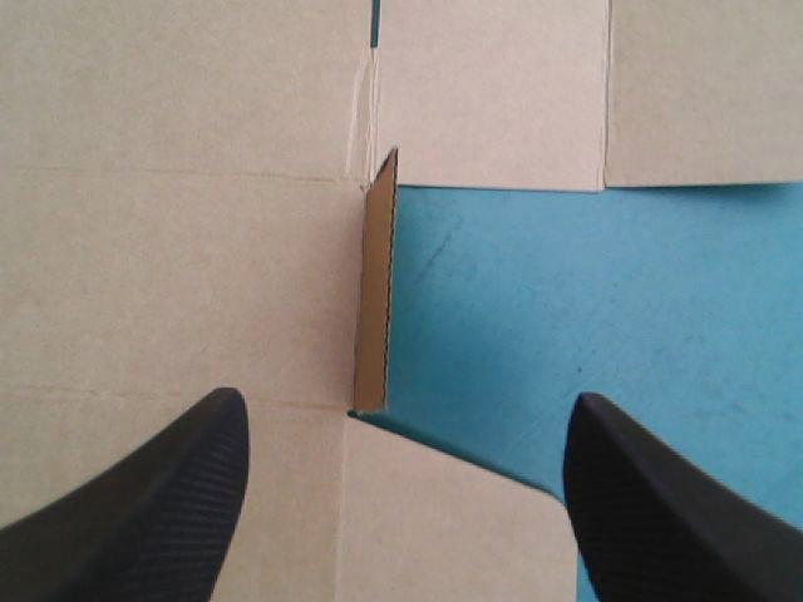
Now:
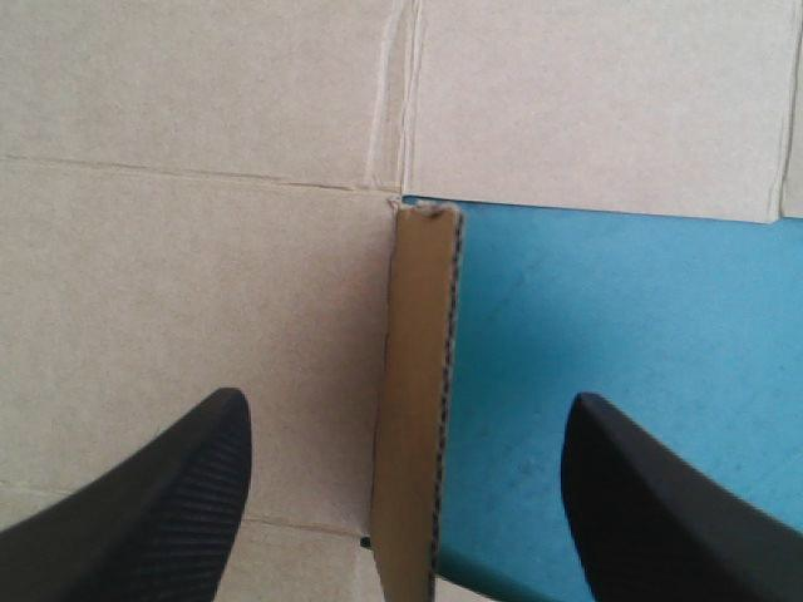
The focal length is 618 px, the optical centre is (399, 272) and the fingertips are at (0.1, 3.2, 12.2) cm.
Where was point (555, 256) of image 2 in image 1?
[469, 219]
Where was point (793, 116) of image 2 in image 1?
[607, 124]
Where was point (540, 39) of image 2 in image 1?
[452, 83]
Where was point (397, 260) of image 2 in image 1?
[366, 224]
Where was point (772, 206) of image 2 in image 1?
[599, 181]
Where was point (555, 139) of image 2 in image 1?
[465, 144]
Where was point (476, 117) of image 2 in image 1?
[415, 132]
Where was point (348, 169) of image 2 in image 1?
[333, 167]
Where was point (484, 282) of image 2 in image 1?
[426, 239]
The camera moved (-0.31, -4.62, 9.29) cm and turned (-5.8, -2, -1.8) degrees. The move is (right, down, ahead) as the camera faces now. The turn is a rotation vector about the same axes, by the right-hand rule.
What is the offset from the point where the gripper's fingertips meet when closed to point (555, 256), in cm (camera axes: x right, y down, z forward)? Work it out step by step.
Same point in image 1: (469, 219)
Lens distortion: small
With the camera's turn undone = (469, 219) rotated by (5.8, 2, 1.8) degrees = (495, 157)
Disparity in y = 157 - 256 = -99 px
Pixels from centre = 157 - 272 = -115 px
Depth = (focal length * move down - pixels from centre * move ahead) / disparity = (618 * (-4.62) - (-115) * 9.29) / (-99) = (-2855.16 - (-1068.35)) / (-99) = -1786.81 / (-99) = 18.0 cm
Right of the camera = (x - centre x) * depth / focal length = (555 - 399) * 18.0 / 618 = 4.5 cm
Down from the camera = (y - centre y) * depth / focal length = (256 - 272) * 18.0 / 618 = -0.5 cm
Offset = (right, down, depth) - fingertips = (4.5, -0.5, 18.0) - (0.1, 3.2, 12.2) = (4.4, -3.7, 5.8) cm
Between the fingers? no
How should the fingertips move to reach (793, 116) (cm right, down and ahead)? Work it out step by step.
Same point in image 1: (607, 124)
Lens distortion: small
With the camera's turn undone = (607, 124) rotated by (5.8, 2, 1.8) degrees = (644, 61)
Disparity in x = 644 - 793 = -149 px
Pixels from centre = 644 - 399 = 245 px
Depth = (focal length * move right - pixels from centre * move ahead) / disparity = (618 * (-0.31) - 245 * 9.29) / (-149) = (-191.58 - 2276.05) / (-149) = -2467.63 / (-149) = 16.6 cm
Right of the camera ~ 10.4 cm
Down from the camera ~ -4.1 cm
Offset = (right, down, depth) - fingertips = (10.4, -4.1, 16.6) - (0.1, 3.2, 12.2) = (10.3, -7.3, 4.4) cm
Between the fingers? no
